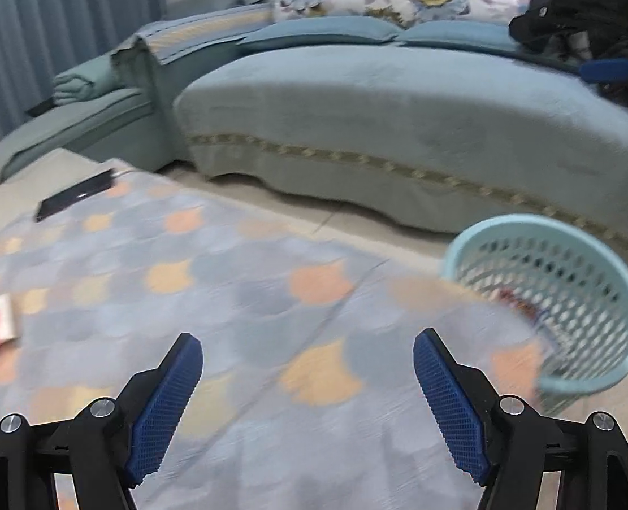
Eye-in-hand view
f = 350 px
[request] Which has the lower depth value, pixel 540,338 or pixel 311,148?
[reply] pixel 540,338
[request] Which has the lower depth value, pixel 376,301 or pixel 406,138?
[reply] pixel 376,301
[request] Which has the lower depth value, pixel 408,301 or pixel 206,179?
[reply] pixel 408,301
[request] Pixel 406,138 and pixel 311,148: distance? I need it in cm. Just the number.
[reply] 29.0
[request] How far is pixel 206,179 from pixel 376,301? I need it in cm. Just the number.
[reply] 123.5
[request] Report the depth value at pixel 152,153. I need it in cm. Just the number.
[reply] 133.1
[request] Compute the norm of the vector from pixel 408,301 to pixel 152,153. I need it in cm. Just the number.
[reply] 140.1
